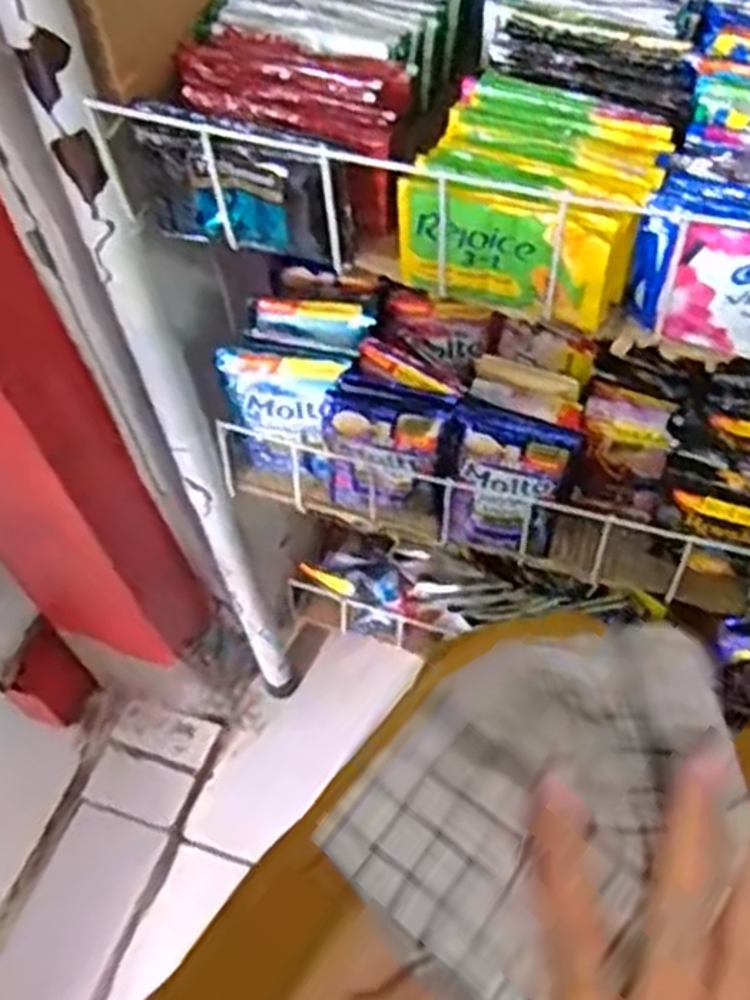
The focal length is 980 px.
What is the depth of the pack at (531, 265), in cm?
43.0
